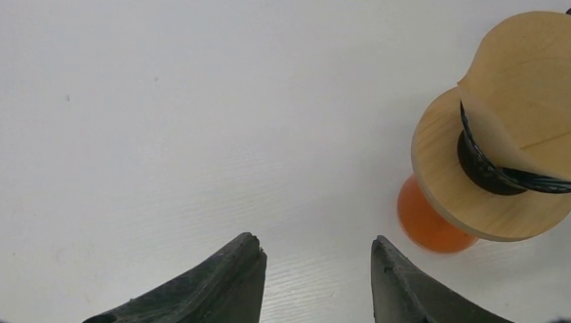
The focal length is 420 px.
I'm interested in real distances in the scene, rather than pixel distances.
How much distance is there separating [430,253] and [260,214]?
0.170 meters

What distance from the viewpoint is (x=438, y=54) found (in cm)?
49.2

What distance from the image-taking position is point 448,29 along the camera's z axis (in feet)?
1.665

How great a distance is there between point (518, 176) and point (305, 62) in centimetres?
31.1

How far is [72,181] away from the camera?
1.418ft

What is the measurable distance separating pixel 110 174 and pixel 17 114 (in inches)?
4.82

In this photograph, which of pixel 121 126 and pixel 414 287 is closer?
pixel 414 287

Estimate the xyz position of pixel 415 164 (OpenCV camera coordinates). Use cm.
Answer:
(8.9, 0.2, 28.3)

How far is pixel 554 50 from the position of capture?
221 mm

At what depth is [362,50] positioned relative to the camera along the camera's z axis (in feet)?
1.625

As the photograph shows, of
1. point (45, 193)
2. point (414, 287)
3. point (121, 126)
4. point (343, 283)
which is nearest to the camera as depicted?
point (414, 287)

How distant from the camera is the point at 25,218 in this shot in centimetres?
41.7

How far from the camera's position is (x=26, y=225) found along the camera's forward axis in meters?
0.414

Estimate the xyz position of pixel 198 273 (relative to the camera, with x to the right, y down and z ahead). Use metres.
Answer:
(-0.021, 0.028, 0.105)

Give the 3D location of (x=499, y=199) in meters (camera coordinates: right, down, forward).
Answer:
(0.142, 0.025, 0.266)

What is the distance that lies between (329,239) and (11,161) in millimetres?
321

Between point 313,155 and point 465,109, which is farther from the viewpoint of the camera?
point 313,155

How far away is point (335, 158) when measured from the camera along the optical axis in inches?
17.23

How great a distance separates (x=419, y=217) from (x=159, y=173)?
259 mm

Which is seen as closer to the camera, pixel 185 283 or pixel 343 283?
pixel 185 283

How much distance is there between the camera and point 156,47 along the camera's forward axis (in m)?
0.498

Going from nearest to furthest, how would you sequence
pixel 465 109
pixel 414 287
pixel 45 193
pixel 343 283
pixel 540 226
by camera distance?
pixel 414 287
pixel 465 109
pixel 540 226
pixel 343 283
pixel 45 193

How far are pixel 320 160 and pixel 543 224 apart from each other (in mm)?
225
